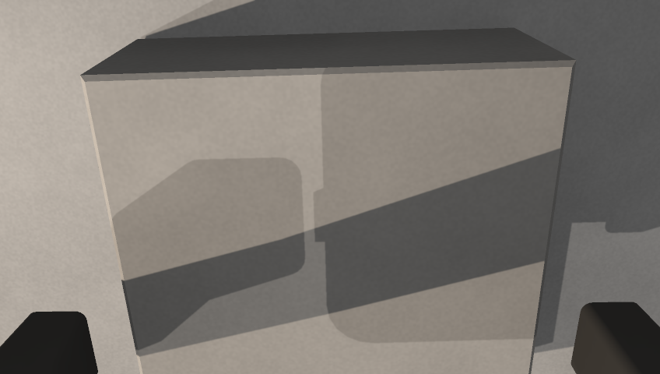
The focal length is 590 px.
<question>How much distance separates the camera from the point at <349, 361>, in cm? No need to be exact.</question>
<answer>11</answer>
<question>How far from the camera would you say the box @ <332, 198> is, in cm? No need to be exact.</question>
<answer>9</answer>
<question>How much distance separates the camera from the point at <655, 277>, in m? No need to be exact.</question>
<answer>0.14</answer>
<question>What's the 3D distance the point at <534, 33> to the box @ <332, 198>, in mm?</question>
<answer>55</answer>
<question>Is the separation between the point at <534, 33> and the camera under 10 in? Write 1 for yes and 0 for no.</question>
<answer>1</answer>
